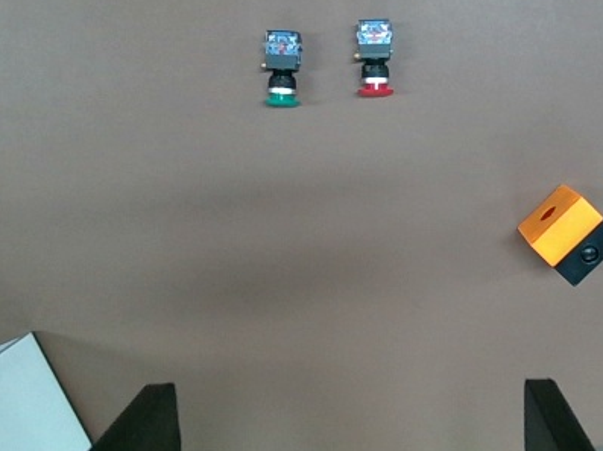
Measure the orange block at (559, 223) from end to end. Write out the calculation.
Actual size ≈ 7.2 cm
Endpoints: (534, 248), (585, 199)
Size in the image = √((585 − 534)² + (248 − 199)²) = 71 px
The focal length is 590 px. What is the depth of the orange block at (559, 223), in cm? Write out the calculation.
Distance from the camera = focal length × actual size / size in the image = 590 × 7.2 / 71 = 59.8 cm
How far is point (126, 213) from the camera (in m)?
0.686
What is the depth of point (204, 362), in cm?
71.7
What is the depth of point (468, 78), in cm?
64.9
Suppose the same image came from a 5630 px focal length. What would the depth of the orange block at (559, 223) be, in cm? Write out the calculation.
Distance from the camera = focal length × actual size / size in the image = 5630 × 7.2 / 71 = 570.9 cm
